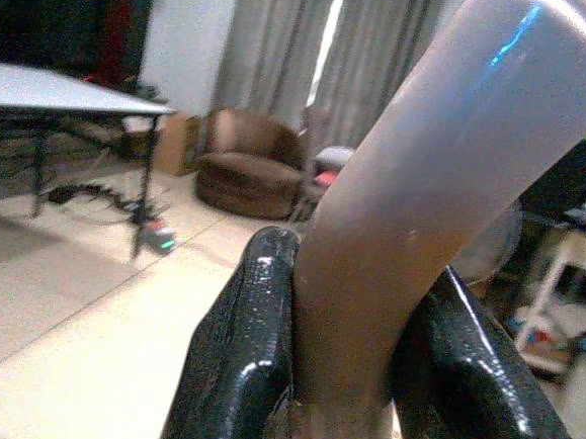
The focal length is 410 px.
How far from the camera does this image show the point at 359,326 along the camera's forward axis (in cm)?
6.6

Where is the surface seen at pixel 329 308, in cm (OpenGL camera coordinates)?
(0.6, -1.4, -6.6)

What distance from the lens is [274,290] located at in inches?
2.63

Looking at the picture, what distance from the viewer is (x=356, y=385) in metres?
0.072

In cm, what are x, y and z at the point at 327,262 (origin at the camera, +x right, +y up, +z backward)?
(0.5, -0.7, -6.4)

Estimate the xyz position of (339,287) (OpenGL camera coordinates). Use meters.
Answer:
(0.007, -0.011, -0.064)

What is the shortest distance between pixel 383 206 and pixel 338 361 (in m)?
0.028

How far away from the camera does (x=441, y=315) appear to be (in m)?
0.062

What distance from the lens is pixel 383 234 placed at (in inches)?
2.36

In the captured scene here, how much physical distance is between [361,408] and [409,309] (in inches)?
0.91

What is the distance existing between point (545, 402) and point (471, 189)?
3.2 cm

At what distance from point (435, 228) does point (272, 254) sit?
0.030m

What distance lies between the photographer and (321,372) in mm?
72

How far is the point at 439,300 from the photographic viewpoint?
0.064 meters

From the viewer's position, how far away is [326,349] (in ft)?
0.227

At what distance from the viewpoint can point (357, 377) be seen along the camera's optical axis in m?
0.071

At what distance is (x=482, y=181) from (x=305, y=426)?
0.183ft
